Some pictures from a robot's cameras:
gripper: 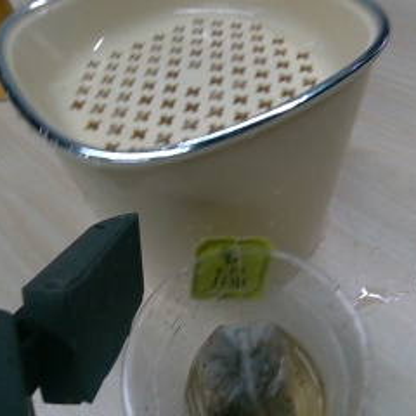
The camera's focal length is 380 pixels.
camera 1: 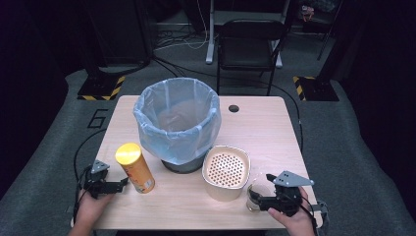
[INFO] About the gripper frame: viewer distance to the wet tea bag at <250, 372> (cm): 14.6
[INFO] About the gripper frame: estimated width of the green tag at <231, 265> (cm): 2.6
